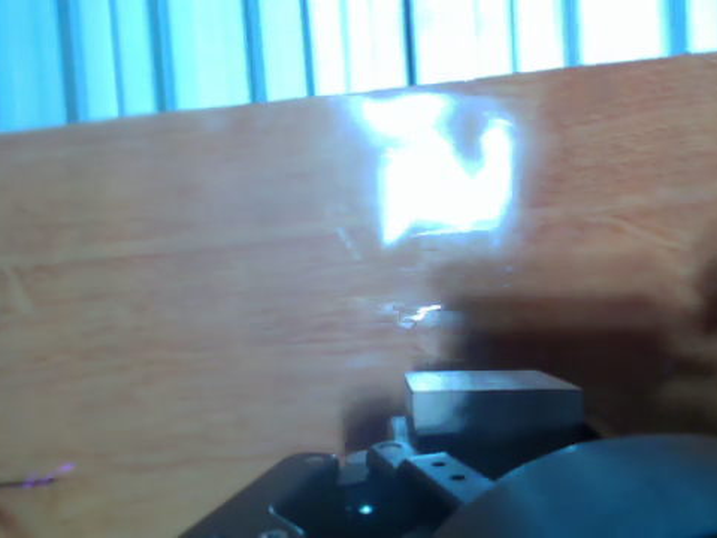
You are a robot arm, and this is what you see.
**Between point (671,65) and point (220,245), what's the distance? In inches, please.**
Approx. 8.5 inches

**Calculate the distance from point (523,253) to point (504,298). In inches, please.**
Approx. 0.9 inches

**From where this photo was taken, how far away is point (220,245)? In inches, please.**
Approx. 12.5 inches

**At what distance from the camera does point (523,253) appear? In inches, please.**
Approx. 11.8 inches

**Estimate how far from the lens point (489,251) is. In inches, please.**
Approx. 11.9 inches

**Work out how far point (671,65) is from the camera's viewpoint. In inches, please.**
Approx. 11.3 inches

